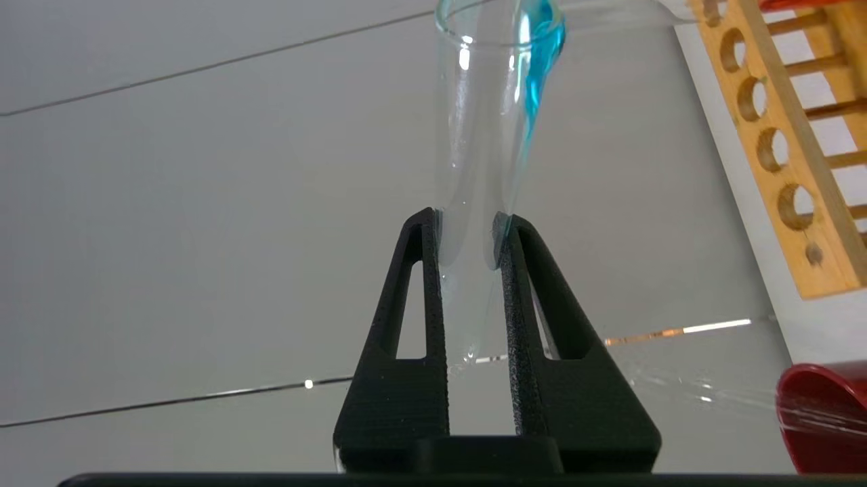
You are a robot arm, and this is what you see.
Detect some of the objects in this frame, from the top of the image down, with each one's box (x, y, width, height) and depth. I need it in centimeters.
- wooden test tube rack: [691, 0, 176, 298]; 19.1 cm
- red cup: [776, 361, 91, 112]; 23.1 cm

